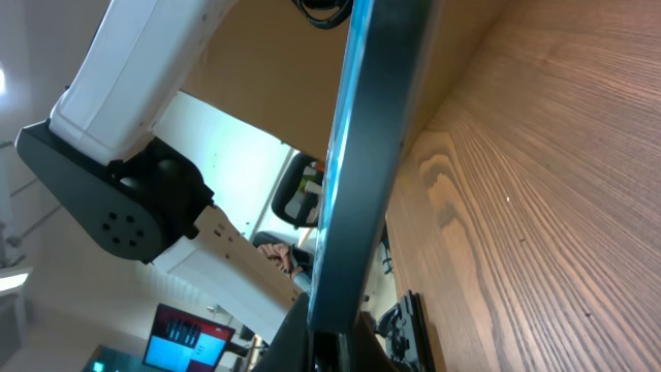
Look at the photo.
Q: Which is nearer in depth, the point at (408, 334) or the point at (567, 103)?
A: The point at (567, 103).
Q: Say which is nearer to the lens: the point at (146, 106) or the point at (62, 237).
A: The point at (146, 106).
Q: In this picture, how far from the camera is the point at (443, 336)?
A: 42.4 cm.
